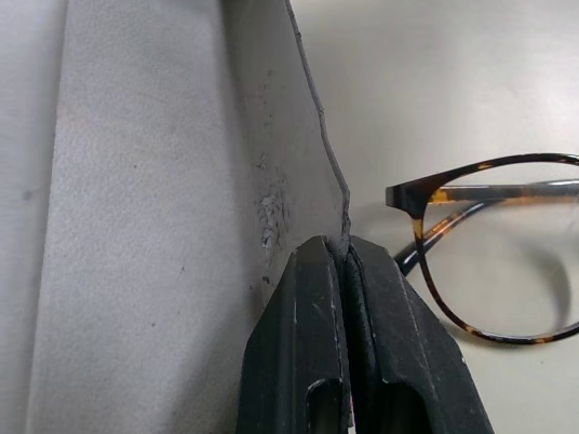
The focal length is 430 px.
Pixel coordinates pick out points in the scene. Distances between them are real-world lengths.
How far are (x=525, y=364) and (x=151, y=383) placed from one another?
0.323 ft

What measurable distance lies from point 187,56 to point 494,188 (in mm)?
114

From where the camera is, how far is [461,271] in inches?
5.08

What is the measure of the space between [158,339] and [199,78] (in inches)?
3.58

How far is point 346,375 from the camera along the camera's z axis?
0.198 feet

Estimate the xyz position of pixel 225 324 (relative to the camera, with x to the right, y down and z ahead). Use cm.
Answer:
(-1.5, 2.6, 10.3)

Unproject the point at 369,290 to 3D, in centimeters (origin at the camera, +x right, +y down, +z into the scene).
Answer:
(1.3, 1.2, 7.2)

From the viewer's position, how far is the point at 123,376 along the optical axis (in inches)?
3.56

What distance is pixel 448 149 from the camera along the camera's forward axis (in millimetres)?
145

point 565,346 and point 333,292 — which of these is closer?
point 333,292

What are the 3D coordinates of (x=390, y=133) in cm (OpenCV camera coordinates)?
(3.5, -2.9, 14.5)

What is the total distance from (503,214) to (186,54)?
0.395 feet

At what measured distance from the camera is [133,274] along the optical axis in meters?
0.10

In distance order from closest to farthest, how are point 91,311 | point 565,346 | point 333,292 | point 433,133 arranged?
1. point 333,292
2. point 91,311
3. point 565,346
4. point 433,133

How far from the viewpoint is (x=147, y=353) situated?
9.4 centimetres

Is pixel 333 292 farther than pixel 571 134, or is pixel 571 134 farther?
pixel 571 134

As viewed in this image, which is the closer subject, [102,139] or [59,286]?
[59,286]

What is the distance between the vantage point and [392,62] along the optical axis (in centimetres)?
16.2

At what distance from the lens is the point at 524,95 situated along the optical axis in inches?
6.07

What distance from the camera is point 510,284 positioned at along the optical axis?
12.8cm

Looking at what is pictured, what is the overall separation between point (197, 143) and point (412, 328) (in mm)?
92

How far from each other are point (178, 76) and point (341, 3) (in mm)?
76

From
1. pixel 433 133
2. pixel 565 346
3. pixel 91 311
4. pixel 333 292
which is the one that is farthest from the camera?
pixel 433 133
